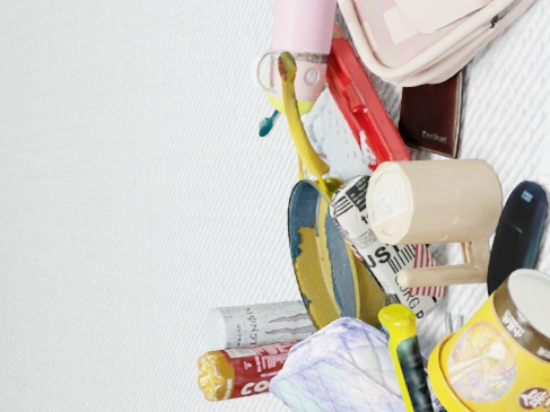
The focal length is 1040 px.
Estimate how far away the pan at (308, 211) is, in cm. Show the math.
Edge pixels: (276, 62), (375, 322)
True span ≈ 30.0 cm
Span in the image = sqrt((375 - 276)^2 + (322 - 62)^2) = 278 px
Distance from the camera = focal length * true span / span in the image = 1040 * 30.0 / 278 = 112.2 cm
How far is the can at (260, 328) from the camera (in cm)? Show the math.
Edge pixels: (204, 338), (316, 328)
True span ≈ 13.5 cm
Span in the image = sqrt((316 - 204)^2 + (338 - 328)^2) = 112 px
Distance from the camera = focal length * true span / span in the image = 1040 * 13.5 / 112 = 125.4 cm
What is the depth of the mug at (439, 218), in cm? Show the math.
Edge pixels: (366, 209), (502, 209)
True span ≈ 12.9 cm
Span in the image = 502 - 366 = 136 px
Distance from the camera = focal length * true span / span in the image = 1040 * 12.9 / 136 = 98.6 cm
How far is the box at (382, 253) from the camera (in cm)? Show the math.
Edge pixels: (344, 183), (435, 309)
True span ≈ 15.4 cm
Span in the image = sqrt((435 - 344)^2 + (309 - 183)^2) = 155 px
Distance from the camera = focal length * true span / span in the image = 1040 * 15.4 / 155 = 103.3 cm
